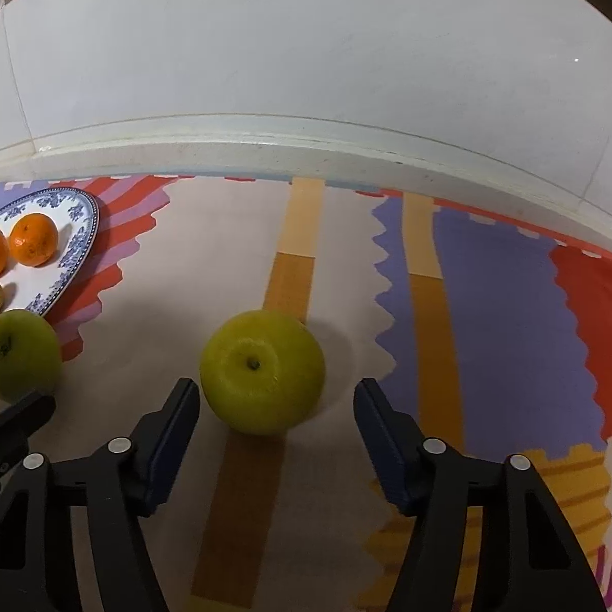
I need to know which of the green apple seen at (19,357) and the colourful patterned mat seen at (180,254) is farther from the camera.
The colourful patterned mat is the farther one.

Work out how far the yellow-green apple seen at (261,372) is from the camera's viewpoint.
Approximately 0.104 m.

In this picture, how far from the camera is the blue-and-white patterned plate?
The blue-and-white patterned plate sits about 0.200 m away.

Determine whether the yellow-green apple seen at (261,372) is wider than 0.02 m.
Yes.

